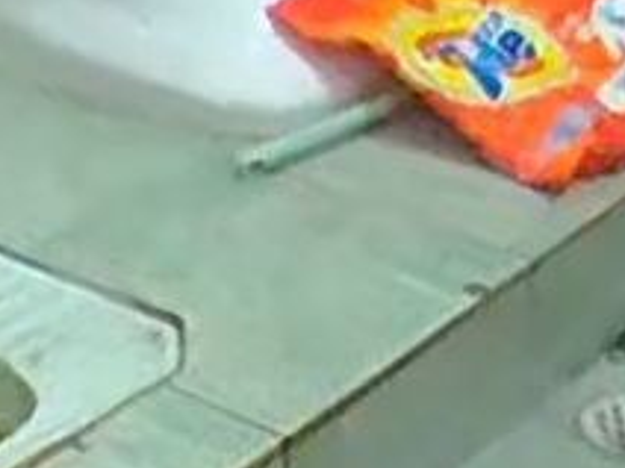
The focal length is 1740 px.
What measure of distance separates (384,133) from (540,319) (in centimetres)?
19.2

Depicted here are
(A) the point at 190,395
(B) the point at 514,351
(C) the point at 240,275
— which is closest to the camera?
(A) the point at 190,395

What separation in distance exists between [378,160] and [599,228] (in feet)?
0.566

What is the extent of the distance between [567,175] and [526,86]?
9.3 centimetres

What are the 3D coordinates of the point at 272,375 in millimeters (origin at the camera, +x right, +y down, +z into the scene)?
(-31, 112, 1382)

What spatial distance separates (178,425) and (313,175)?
1.089ft

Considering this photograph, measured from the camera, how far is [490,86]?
135.6 cm

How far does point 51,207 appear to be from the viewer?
56.72 inches

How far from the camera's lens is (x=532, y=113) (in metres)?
1.337

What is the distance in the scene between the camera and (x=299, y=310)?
134.0cm

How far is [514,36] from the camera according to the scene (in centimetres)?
137.8

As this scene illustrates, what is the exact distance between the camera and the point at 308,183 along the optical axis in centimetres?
131.3

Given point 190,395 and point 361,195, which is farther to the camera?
point 361,195

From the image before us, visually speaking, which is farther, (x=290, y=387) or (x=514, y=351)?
(x=290, y=387)

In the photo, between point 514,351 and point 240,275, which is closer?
point 514,351

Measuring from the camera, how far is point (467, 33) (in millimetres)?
1387

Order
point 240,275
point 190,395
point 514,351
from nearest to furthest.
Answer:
point 190,395
point 514,351
point 240,275

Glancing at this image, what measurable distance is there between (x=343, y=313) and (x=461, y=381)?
0.572 feet

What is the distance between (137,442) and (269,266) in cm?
32.6

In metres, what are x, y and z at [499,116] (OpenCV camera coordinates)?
(0.144, -0.091, 1.334)

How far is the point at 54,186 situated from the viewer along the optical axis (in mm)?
1428

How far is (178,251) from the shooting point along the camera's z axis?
1.373 metres

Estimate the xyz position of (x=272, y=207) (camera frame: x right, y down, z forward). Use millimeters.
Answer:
(-30, -20, 1320)
